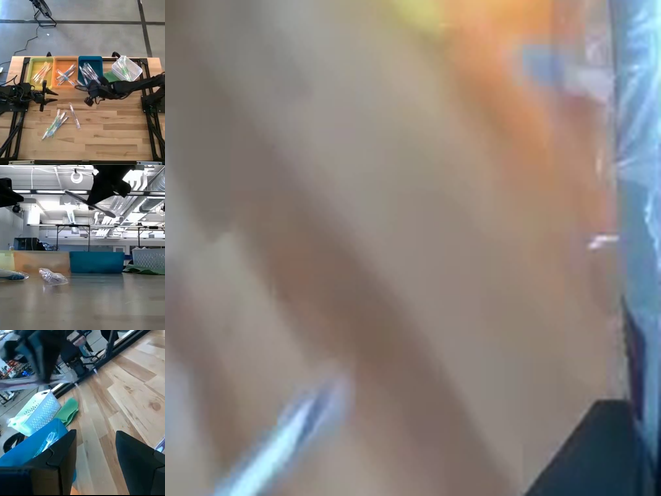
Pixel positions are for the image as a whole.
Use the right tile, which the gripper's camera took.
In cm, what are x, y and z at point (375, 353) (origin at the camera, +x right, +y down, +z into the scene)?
(-1.3, 4.0, 32.8)

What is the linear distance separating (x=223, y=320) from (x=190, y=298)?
0.017 meters

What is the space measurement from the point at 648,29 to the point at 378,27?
32.5 centimetres

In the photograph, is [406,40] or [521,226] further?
[406,40]

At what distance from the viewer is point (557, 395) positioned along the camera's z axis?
0.309 m

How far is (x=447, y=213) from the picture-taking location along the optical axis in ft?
1.169

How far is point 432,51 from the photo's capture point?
0.402 m

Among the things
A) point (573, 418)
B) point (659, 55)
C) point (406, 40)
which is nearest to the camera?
point (659, 55)

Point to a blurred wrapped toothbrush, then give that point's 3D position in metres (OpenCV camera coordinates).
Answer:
(641, 103), at (0.028, -0.018, 0.102)

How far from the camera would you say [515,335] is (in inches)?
12.73

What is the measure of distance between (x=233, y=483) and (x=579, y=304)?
141 millimetres

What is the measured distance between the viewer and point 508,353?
320mm

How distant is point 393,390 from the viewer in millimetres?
319

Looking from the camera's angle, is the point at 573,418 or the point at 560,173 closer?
the point at 573,418

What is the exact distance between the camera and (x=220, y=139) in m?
0.391

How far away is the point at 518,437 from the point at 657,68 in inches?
8.73

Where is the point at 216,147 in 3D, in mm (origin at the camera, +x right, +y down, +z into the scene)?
(-82, -43, 389)

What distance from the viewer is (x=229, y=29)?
423 mm
